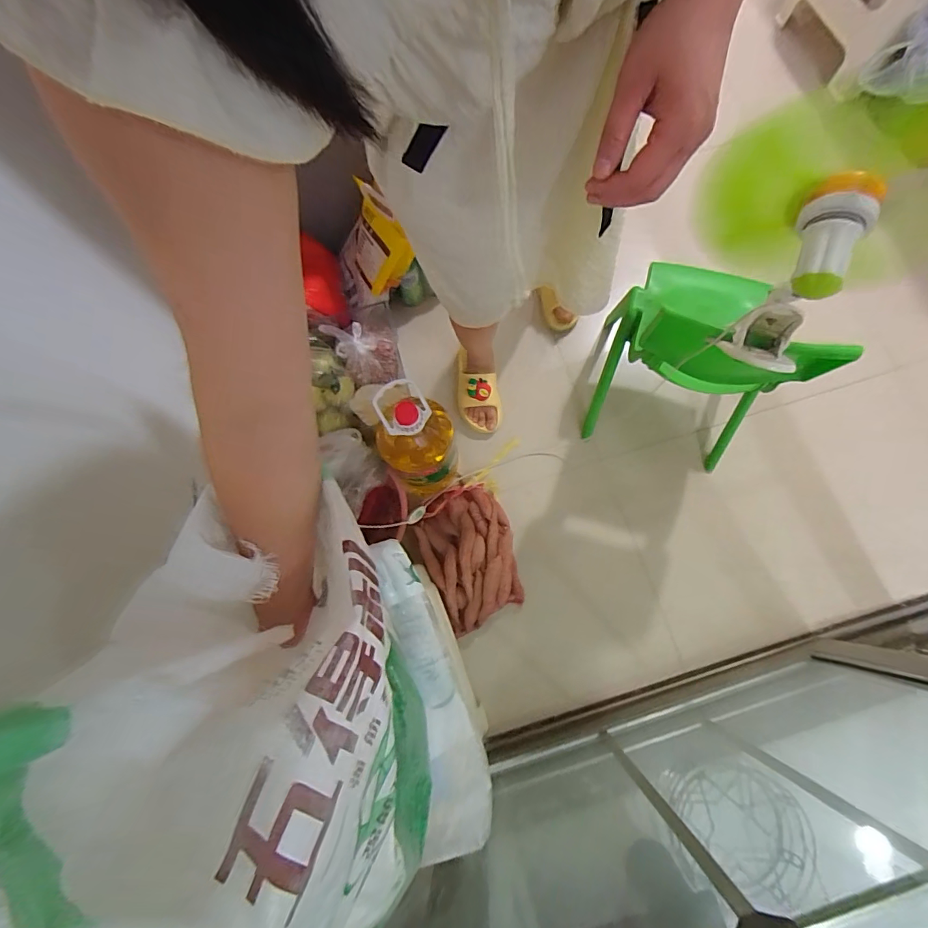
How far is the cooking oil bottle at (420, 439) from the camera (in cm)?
101.8
